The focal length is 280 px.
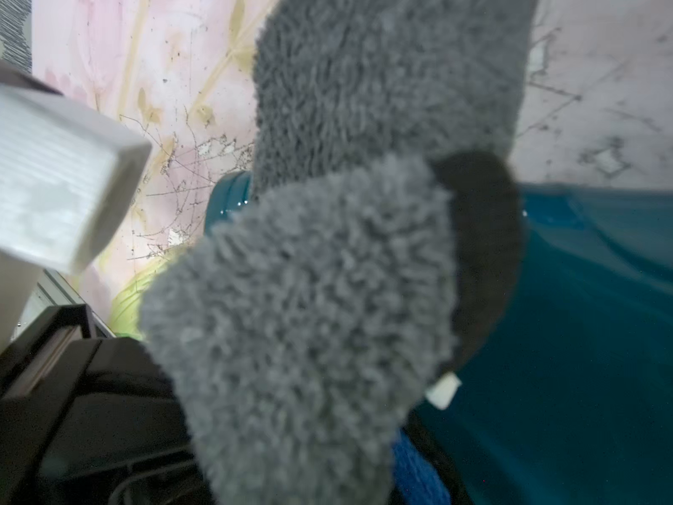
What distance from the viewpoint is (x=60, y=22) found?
0.281 meters

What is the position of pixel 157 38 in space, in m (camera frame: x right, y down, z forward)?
(-0.142, -0.158, 0.215)

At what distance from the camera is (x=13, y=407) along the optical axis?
74mm

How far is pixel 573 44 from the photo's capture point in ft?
0.375

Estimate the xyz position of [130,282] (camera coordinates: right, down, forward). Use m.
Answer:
(-0.199, 0.027, 0.263)

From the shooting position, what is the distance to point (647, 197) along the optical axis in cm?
11.0

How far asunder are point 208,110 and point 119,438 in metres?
0.192

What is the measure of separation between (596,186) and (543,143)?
0.081 ft

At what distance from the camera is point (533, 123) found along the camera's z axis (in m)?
0.122

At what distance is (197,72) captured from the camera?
199 mm

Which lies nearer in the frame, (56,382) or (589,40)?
(56,382)

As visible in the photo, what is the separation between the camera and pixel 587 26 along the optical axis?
0.112 meters

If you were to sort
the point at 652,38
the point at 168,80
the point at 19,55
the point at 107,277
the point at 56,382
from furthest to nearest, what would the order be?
the point at 19,55
the point at 107,277
the point at 168,80
the point at 652,38
the point at 56,382

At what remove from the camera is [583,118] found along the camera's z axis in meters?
0.115

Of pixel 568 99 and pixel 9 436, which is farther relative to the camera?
pixel 568 99

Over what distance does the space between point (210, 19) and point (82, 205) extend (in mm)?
200

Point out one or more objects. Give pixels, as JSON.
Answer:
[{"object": "grey cloth", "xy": [318, 285]}]

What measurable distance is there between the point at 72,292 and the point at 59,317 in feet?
0.935
